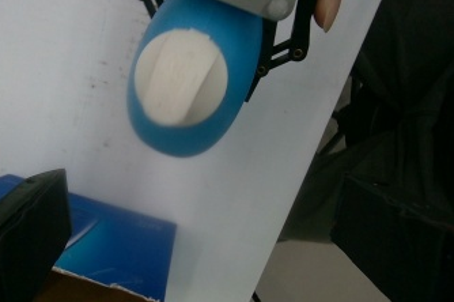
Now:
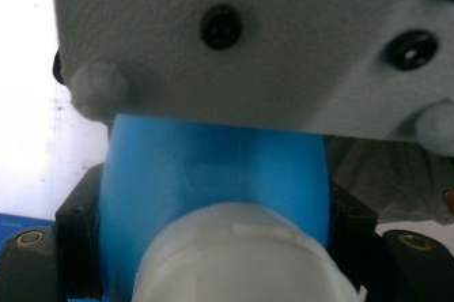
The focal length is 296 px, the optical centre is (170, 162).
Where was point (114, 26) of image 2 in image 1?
out of view
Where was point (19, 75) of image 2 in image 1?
[61, 50]
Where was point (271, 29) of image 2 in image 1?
out of view
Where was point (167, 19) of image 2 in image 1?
out of view
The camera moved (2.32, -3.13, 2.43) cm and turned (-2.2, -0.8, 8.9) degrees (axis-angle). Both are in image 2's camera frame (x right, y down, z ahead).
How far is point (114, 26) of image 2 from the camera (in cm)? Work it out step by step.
In image 1: out of view, so can't triangulate
Estimated depth: about 4.3 cm
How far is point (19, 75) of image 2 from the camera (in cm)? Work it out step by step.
In image 1: (61, 50)
Lens distortion: small
Without the rotation = (61, 50) rotated by (2.2, 0.8, -8.9) degrees = (47, 56)
Shift in x = 47 - 19 = 28 px
Pixels from centre = 47 - 170 = -123 px
Depth = (focal length * move right - pixels from centre * move ahead) / shift = (296 * 2.32 - (-123) * 2.43) / 28 = (686.72 - (-298.89)) / 28 = 985.61 / 28 = 35.2 cm
